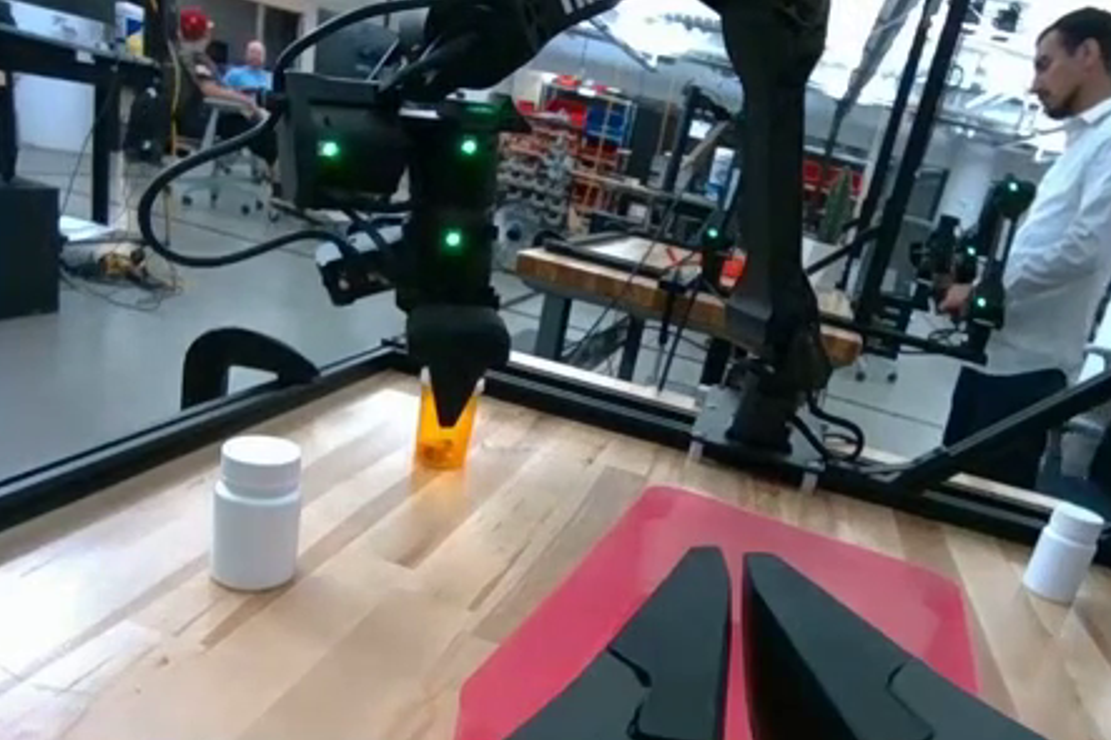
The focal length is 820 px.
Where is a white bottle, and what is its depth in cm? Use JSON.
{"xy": [257, 487], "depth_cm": 39.1}
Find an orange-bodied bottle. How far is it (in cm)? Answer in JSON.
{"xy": [442, 442], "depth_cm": 60.0}
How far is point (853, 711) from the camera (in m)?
0.066
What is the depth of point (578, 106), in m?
3.563
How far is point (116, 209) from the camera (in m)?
3.841
